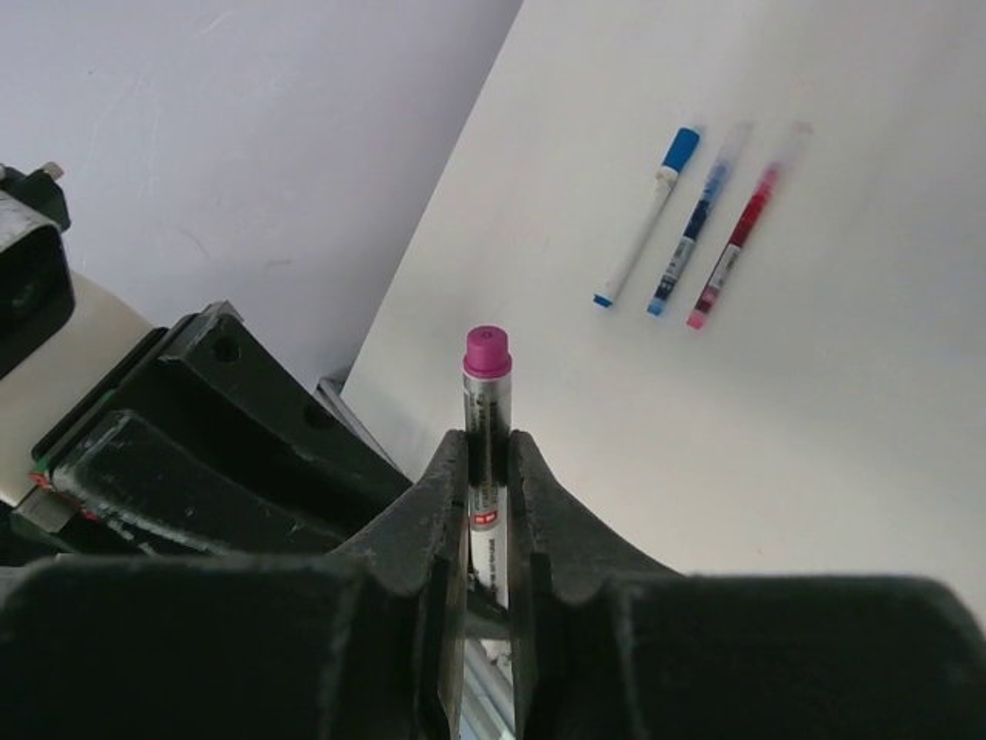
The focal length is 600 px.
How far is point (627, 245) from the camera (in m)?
0.461
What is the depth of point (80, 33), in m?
0.559
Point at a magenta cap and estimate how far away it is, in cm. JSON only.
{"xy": [487, 361], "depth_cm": 12.8}
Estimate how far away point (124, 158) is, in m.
0.611
